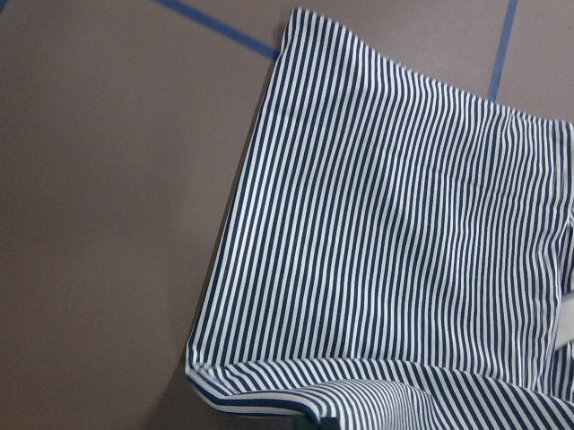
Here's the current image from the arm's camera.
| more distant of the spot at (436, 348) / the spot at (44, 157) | the spot at (436, 348) |
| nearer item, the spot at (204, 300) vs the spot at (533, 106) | the spot at (204, 300) |
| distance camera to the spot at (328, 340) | 319 mm |
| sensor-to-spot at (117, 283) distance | 293 mm |
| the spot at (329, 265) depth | 332 mm |
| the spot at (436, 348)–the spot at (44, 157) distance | 334 mm |
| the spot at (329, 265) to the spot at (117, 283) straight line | 158 mm |
